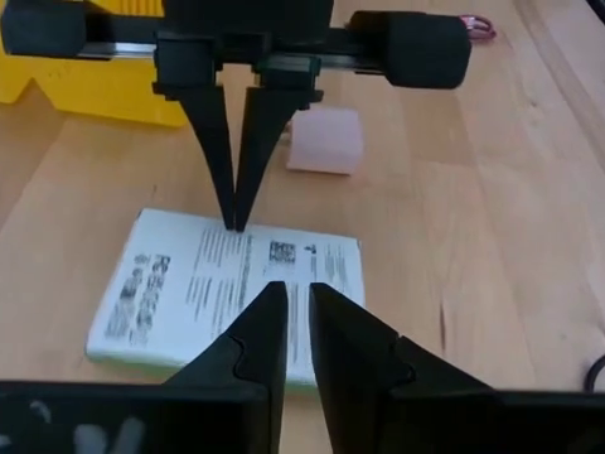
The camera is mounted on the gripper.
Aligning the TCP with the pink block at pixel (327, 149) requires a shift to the right.
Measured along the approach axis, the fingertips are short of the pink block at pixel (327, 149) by 143 mm.
